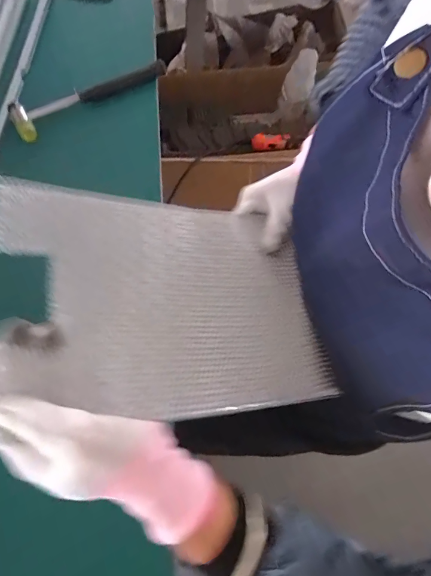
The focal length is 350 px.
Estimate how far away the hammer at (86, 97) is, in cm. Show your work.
Edges: (8, 118), (164, 73)
Actual size parallel to the image plane: about 23.8 cm
Size in the image = sqrt((164 - 8)^2 + (118 - 73)^2) = 162 px
Distance = focal length * actual size / size in the image = 350 * 23.8 / 162 = 51.4 cm
